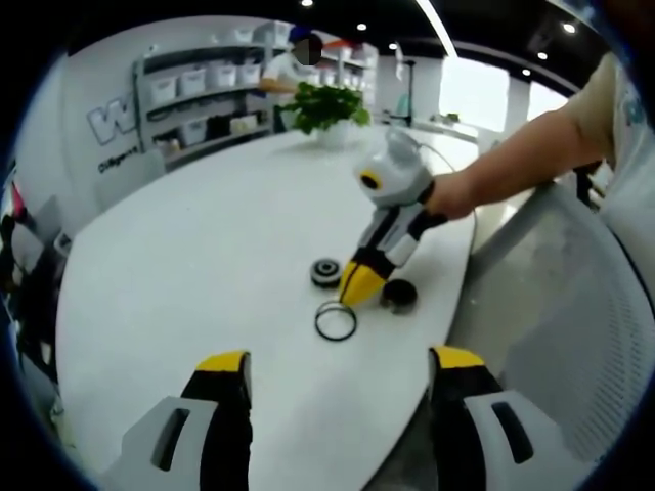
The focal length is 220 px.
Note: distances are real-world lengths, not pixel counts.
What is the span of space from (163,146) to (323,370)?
234.2 centimetres

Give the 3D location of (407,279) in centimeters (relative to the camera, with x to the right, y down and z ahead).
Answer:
(9.8, 3.9, 27.8)

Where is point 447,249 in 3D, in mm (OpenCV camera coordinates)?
(187, -3, 327)

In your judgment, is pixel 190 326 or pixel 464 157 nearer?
pixel 190 326

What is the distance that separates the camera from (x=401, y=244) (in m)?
0.207

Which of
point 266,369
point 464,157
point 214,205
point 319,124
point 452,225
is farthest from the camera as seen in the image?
point 464,157

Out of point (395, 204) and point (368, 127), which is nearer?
point (395, 204)

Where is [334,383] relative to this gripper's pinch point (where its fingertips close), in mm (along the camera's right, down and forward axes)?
(-4, 65, 61)

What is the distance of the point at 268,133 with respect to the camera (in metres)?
2.515

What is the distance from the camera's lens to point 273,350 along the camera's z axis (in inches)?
7.96

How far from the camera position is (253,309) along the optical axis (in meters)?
0.241

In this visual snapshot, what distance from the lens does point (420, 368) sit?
7.22 inches

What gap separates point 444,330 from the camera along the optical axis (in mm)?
215

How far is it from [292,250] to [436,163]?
69.9 cm

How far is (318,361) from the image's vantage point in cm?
19.4

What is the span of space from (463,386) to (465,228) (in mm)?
387

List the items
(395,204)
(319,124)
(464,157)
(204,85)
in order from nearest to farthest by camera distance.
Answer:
(395,204), (319,124), (464,157), (204,85)

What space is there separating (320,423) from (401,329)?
131 mm

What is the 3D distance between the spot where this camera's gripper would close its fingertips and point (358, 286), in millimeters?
107

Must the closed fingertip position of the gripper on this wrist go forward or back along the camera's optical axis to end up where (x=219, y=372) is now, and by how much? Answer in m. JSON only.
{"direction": "back", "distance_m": 0.037}

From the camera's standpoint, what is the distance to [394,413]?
0.492 feet

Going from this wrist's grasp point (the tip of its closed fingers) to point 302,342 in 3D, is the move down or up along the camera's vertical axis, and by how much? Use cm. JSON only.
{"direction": "down", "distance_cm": 3.7}

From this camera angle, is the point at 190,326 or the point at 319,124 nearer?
the point at 190,326

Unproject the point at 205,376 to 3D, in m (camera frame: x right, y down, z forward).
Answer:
(-0.059, 0.057, 0.073)

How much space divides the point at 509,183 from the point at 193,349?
43.2cm

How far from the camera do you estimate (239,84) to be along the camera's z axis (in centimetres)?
157.5

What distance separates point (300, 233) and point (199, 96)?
210.8cm
